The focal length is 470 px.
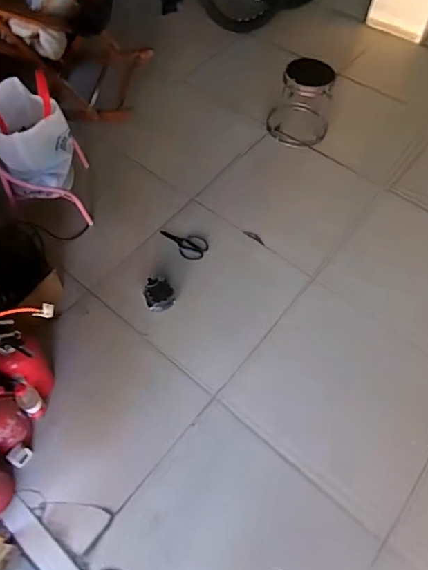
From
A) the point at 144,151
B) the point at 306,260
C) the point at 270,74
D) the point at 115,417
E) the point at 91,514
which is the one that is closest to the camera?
the point at 91,514

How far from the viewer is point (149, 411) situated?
1524 mm

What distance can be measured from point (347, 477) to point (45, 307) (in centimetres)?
98.6

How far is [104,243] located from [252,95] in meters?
1.144

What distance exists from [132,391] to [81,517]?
0.375 meters

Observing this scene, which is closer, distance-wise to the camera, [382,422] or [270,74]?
[382,422]

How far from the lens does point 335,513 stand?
142.4cm

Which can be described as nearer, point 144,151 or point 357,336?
point 357,336

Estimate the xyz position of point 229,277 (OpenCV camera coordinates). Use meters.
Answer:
(0.051, -0.037, 1.769)

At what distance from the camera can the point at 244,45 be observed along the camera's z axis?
255.9 centimetres

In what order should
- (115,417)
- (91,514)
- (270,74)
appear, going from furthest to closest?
(270,74), (115,417), (91,514)

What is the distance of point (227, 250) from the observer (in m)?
1.829

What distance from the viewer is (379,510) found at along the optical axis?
56.32 inches

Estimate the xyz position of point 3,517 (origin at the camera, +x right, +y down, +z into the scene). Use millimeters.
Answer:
(-582, 629, 1305)

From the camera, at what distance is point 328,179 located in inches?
87.08

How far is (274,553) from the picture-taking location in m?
1.381

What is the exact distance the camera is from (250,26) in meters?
2.569

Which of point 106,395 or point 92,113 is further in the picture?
point 92,113

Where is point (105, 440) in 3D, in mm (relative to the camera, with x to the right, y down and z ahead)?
(-339, 470, 1471)

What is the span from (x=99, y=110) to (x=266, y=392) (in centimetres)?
148.0

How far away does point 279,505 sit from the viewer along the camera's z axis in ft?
4.725

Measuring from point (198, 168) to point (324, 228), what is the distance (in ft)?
2.107

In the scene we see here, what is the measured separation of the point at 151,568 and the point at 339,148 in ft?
6.091
